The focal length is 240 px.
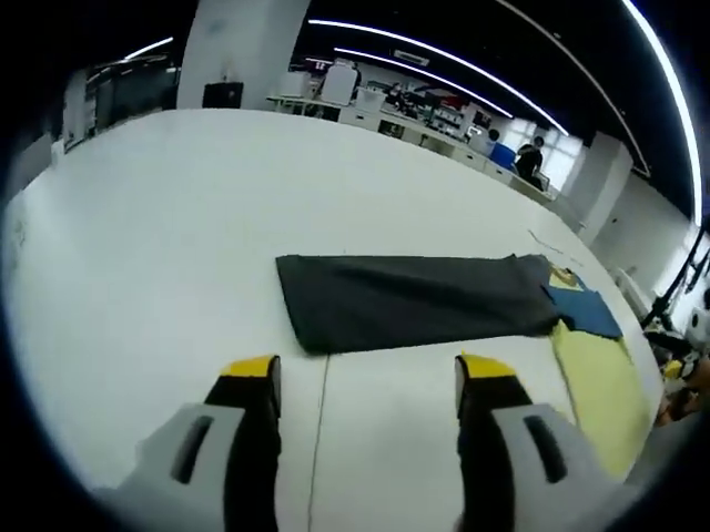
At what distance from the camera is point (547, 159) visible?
3927mm

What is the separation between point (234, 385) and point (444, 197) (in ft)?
1.535

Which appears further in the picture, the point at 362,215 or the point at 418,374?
the point at 362,215

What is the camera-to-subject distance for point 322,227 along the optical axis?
0.842 ft

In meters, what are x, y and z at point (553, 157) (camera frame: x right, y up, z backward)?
(4.408, 2.423, -3.745)

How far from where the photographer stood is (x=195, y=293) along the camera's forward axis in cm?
13.8

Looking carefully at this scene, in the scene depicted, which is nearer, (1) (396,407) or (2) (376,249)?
(1) (396,407)

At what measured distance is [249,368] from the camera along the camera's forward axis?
0.292 ft

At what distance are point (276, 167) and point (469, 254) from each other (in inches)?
13.26

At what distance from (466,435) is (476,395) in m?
0.018

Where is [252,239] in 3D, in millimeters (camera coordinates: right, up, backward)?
(-109, 20, -207)

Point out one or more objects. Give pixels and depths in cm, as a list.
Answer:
- wide white counter (165, 223): 18.2 cm

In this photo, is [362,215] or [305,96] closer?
[362,215]

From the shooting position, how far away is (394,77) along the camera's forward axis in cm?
437.2

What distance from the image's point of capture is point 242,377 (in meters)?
0.082

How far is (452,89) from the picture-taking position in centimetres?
439.6

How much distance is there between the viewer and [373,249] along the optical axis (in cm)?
24.8

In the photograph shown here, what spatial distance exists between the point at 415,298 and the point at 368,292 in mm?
42
